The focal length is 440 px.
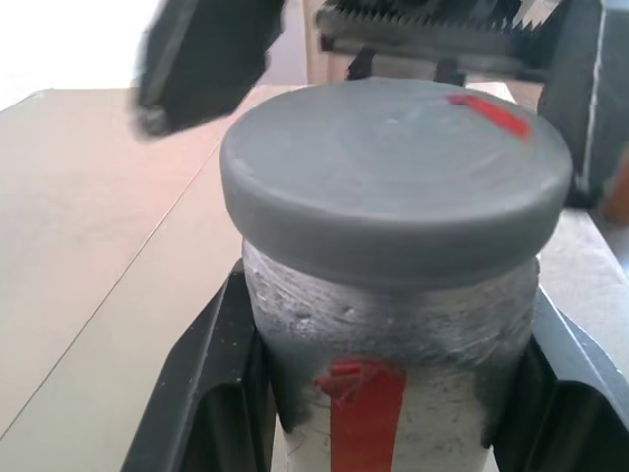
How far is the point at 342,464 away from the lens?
0.235ft

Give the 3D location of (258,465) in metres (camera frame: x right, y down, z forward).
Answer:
(-0.009, 0.036, 0.068)

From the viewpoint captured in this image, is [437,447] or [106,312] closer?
[437,447]

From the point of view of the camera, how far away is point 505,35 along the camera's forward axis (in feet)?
0.322

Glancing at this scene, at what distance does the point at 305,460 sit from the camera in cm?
7.6

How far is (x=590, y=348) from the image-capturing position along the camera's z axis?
64mm

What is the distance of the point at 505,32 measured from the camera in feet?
0.322

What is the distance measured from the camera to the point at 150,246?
1.284ft

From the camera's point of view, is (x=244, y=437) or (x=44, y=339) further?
(x=44, y=339)

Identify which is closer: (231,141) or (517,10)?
(231,141)

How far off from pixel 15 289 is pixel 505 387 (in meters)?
0.397

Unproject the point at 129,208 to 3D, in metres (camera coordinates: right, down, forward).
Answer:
(-0.187, -0.028, 0.448)

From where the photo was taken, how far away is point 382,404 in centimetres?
6.2

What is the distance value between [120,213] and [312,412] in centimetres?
42.4

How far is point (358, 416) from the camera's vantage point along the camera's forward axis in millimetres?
64

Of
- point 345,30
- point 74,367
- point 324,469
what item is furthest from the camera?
point 74,367

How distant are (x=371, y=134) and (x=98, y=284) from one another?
0.348 metres

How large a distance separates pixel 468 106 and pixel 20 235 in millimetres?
467

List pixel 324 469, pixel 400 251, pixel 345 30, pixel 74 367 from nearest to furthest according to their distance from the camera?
pixel 400 251 < pixel 324 469 < pixel 345 30 < pixel 74 367

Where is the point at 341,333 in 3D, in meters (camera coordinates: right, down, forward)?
(0.004, 0.013, 0.057)

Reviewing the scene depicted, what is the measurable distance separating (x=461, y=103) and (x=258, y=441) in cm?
6.0

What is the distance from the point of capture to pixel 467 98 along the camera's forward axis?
0.068 m

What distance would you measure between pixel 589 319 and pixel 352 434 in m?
0.279
